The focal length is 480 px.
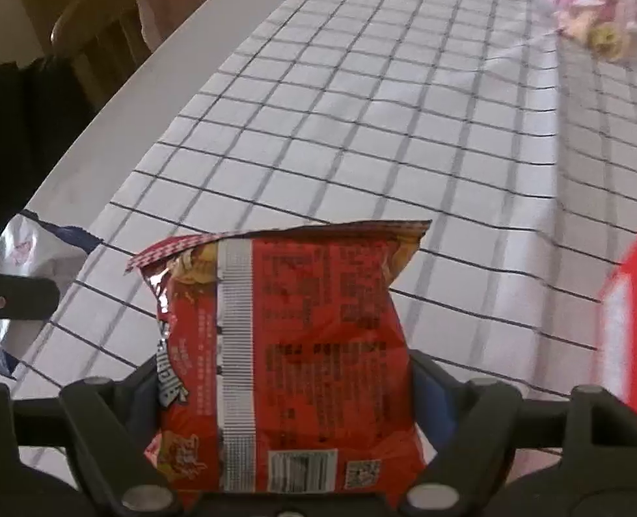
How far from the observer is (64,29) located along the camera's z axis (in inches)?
22.97

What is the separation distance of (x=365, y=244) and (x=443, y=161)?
0.27 metres

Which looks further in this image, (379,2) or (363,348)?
(379,2)

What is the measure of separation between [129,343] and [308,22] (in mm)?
411

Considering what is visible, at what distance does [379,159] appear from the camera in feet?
1.25

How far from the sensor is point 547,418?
8.1cm

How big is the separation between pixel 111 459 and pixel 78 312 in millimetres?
291

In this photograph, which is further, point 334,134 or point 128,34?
point 128,34

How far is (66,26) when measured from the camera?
58.4 cm

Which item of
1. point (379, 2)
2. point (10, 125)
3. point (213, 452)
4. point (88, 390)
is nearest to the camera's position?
point (88, 390)

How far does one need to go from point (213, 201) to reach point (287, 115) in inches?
4.44

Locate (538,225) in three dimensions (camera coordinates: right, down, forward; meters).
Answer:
(0.160, -0.023, 0.327)

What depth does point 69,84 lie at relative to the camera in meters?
0.63

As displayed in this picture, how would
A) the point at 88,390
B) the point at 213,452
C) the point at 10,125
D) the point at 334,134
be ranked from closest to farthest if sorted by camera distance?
the point at 88,390
the point at 213,452
the point at 334,134
the point at 10,125

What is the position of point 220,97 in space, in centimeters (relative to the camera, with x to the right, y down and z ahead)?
(-9.3, -15.5, 44.2)

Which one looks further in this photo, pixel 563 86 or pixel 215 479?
pixel 563 86

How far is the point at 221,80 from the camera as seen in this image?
0.46 metres

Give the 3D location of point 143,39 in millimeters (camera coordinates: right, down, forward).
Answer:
(-309, -391, 762)

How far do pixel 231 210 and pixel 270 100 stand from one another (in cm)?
13.4

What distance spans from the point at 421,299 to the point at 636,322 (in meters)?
0.14

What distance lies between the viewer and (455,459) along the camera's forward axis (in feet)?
0.22

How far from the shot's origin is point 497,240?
33.0 centimetres

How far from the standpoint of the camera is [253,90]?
44.4 centimetres
